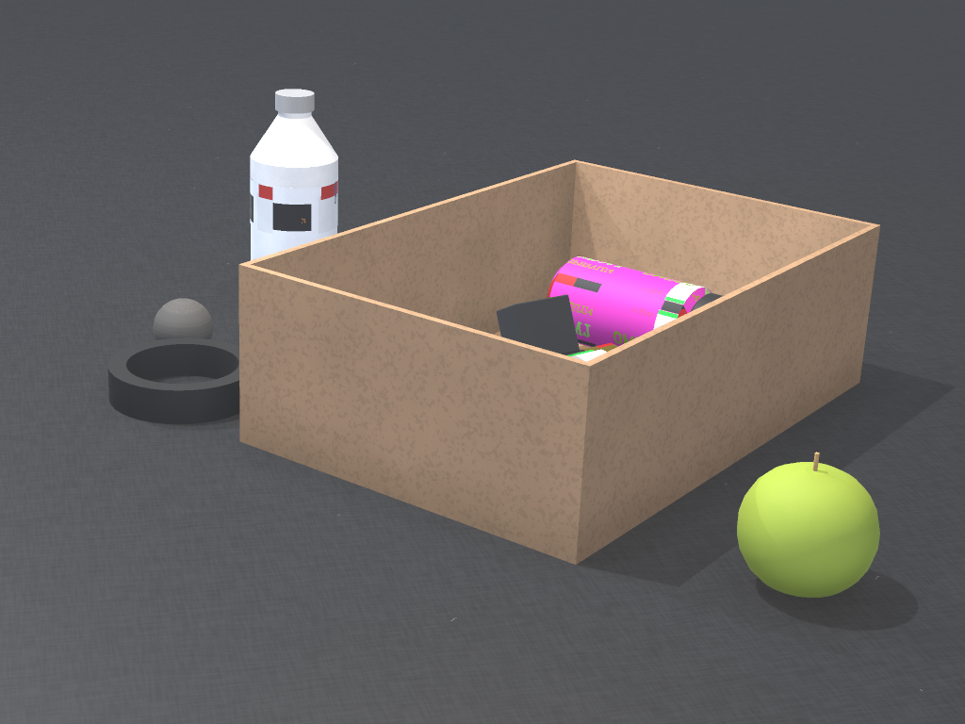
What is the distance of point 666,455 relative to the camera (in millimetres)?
1021

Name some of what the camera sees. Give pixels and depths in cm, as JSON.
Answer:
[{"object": "ball", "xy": [183, 320], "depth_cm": 121.4}, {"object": "bottle", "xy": [292, 179], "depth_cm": 131.0}]

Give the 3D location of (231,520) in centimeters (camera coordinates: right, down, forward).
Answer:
(-14.7, 9.3, 99.4)

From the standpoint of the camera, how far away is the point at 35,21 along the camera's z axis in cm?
249.3

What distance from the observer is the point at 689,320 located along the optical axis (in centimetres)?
100.2

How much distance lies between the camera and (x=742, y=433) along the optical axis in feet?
3.617

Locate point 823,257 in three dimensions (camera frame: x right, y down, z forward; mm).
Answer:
(228, -70, 1140)

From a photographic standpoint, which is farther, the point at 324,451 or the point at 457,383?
the point at 324,451

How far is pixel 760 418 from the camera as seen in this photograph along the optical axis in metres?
1.120

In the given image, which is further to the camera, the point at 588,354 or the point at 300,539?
the point at 588,354

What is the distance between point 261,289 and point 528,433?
20.7cm

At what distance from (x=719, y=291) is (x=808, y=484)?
0.403 metres

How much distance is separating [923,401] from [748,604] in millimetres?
357

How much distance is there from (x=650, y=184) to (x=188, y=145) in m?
0.695

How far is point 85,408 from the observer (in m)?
1.141

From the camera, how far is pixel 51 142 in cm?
181.7

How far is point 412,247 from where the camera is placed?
119.4 cm

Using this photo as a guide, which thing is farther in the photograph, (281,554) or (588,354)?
(588,354)
